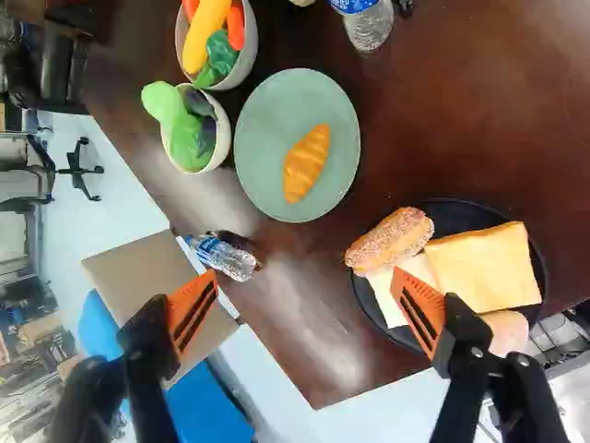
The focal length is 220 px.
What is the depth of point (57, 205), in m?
2.811
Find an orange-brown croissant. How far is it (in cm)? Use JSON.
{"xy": [306, 163], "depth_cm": 36.0}
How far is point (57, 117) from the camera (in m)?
2.293
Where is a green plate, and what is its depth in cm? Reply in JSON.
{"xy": [262, 137], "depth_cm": 42.4}
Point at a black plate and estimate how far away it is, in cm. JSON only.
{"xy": [366, 310], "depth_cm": 39.6}
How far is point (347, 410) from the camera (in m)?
1.448
